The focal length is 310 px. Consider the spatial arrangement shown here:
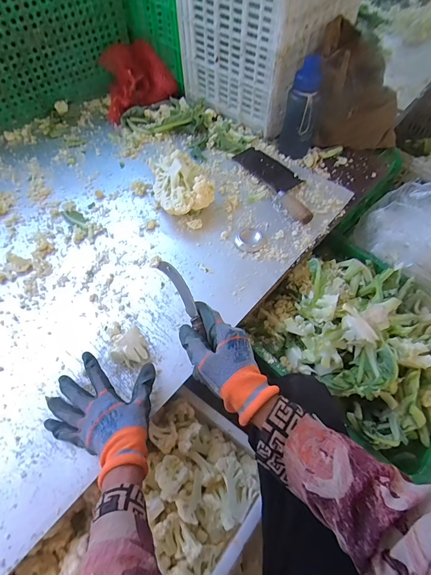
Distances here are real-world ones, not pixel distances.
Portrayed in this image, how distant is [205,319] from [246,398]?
0.342ft

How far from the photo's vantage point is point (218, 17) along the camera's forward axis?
61.6 cm

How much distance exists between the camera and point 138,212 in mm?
674

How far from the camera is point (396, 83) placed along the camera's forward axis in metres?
0.825

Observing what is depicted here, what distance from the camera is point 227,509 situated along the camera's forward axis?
0.454 m

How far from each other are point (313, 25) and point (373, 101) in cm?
19.2

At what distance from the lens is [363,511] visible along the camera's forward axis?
28.3 cm

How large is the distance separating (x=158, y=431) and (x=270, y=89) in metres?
0.701

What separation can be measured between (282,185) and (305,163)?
0.102m

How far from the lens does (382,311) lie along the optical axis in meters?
0.527

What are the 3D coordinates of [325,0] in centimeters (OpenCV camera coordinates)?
(20.7, -54.1, 58.6)

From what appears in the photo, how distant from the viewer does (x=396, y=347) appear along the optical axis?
0.508m

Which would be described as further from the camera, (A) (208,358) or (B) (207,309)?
(B) (207,309)

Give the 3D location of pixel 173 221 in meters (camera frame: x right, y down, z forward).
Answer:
(-0.088, -0.139, 0.659)

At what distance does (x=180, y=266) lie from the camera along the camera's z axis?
0.605 metres

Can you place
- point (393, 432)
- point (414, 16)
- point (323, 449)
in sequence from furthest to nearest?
1. point (414, 16)
2. point (393, 432)
3. point (323, 449)

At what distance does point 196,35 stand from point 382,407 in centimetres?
83.9

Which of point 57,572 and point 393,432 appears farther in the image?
point 393,432

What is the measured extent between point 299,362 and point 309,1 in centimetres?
65.4

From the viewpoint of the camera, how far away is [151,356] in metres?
0.516

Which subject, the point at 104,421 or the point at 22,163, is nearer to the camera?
the point at 104,421

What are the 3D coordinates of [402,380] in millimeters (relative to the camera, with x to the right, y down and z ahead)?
(313, 155, 521)

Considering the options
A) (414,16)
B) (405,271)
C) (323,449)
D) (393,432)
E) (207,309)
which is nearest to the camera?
(323,449)
